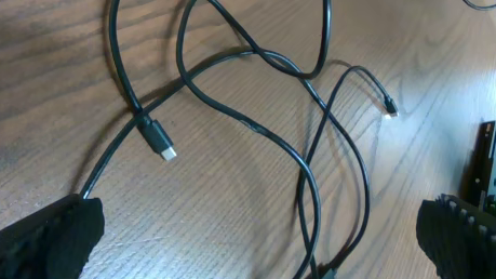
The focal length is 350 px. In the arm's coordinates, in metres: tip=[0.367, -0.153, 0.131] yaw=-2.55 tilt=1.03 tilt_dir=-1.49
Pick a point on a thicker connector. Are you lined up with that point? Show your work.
Thicker connector: pixel (153, 133)
Where the gripper would land, going straight down: (103, 223)
Offset right in the picture ~ 0.020 m
Offset up in the picture ~ 0.054 m
Picture right, in the arm's axes = (cos(yaw), sin(yaw)) = (cos(-2.55), sin(-2.55)) = (-0.830, -0.558)
Picture up, in the arm's axes = (-sin(yaw), cos(yaw)) = (0.558, -0.830)
Move = offset right * picture right + offset up * picture up = 0.020 * (-0.830, -0.558) + 0.054 * (0.558, -0.830) = (0.014, -0.056) m
Goal = tip + move = (0.367, -0.153) + (0.014, -0.056) = (0.381, -0.209) m
Length of the move = sqrt(0.014**2 + (-0.056)**2) = 0.058 m
Lined up (within 0.02 m)? 0.058 >= 0.02, so no
